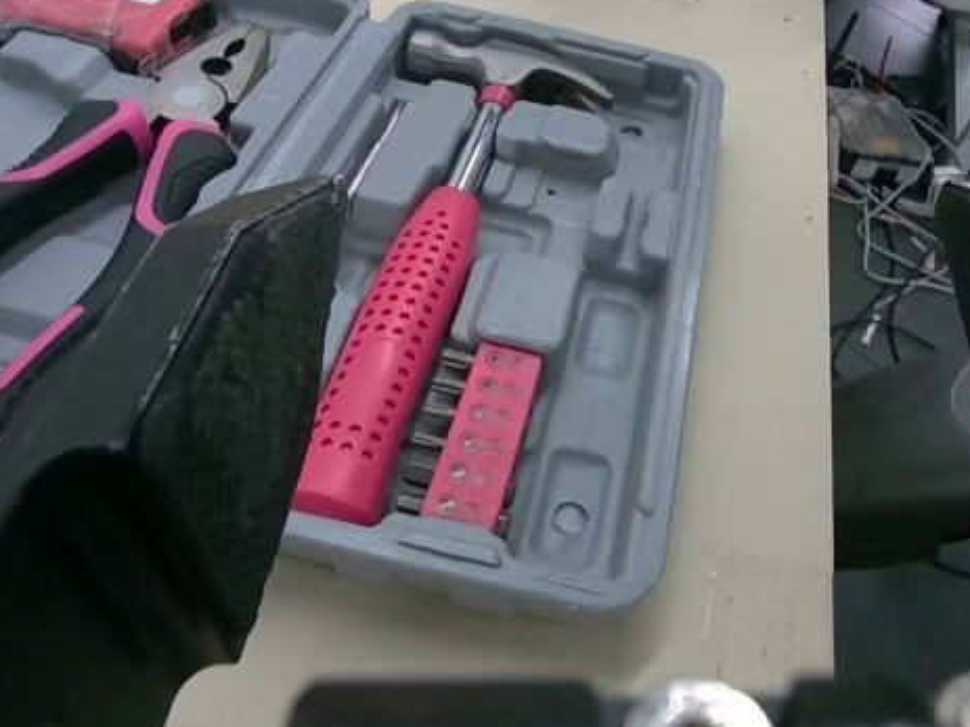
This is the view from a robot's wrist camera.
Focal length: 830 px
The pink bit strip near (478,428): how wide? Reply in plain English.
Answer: 0.7 in wide.
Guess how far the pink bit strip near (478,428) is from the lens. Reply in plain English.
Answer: I'd estimate 7.4 in.
